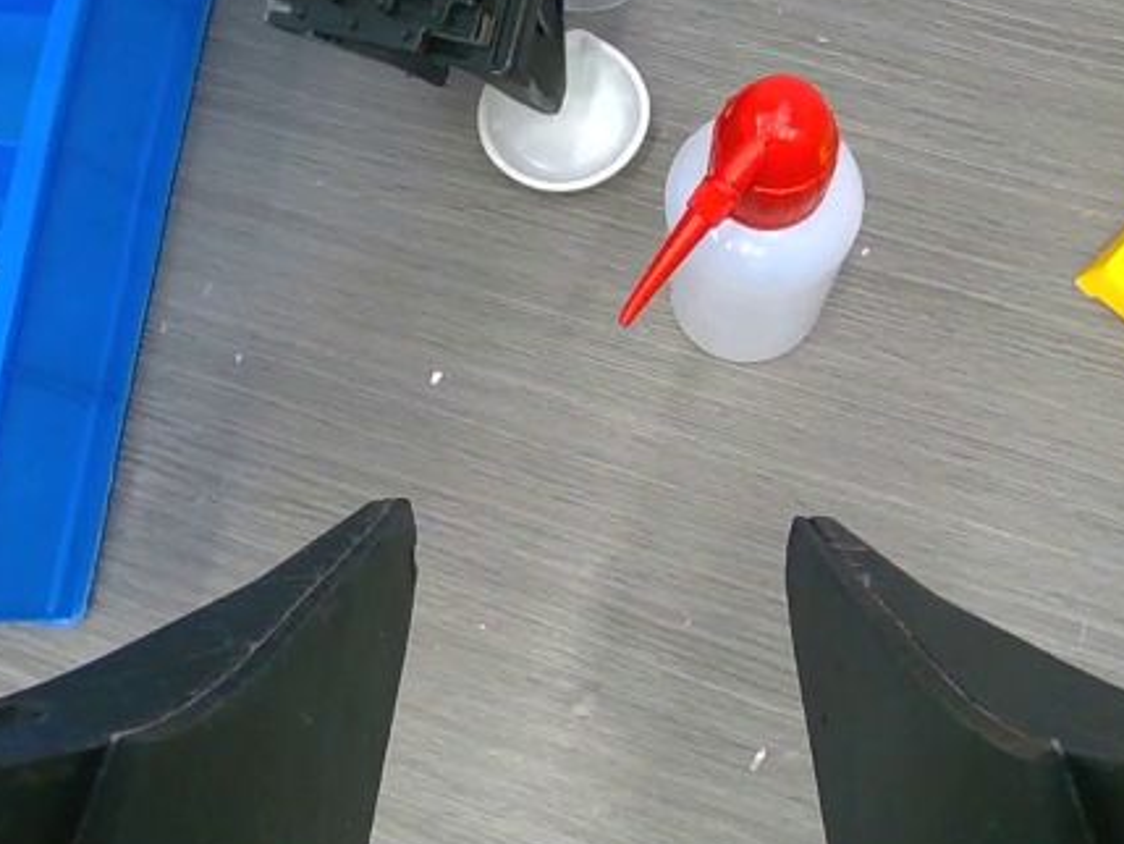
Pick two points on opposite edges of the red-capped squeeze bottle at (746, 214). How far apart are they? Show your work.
True size ≈ 5.6 cm
Endpoints: (667, 188), (849, 248)
Size in pixels = √((849 − 667)² + (248 − 188)²) = 192 px
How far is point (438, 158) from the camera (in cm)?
41.6
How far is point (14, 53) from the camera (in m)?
0.433
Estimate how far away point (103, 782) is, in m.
0.062
